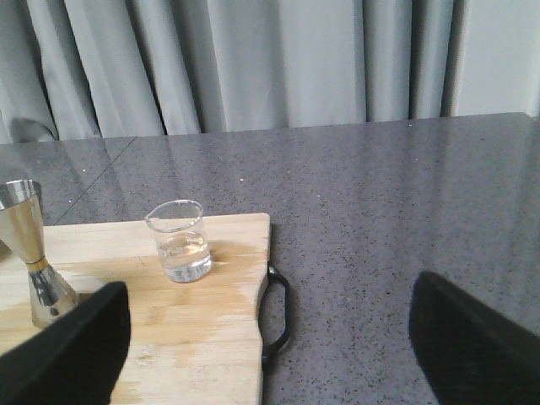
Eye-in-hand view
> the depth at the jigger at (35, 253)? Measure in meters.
0.321 m
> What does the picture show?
A metal jigger and a clear glass sit on a wooden board with a black handle, on a dark speckled surface in front of a grey curtain.
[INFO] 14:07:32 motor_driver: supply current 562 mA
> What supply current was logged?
562 mA
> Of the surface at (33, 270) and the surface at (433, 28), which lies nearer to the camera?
the surface at (33, 270)
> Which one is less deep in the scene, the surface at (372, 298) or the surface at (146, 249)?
the surface at (372, 298)
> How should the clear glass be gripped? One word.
Gently
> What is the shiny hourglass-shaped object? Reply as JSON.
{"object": "jigger"}
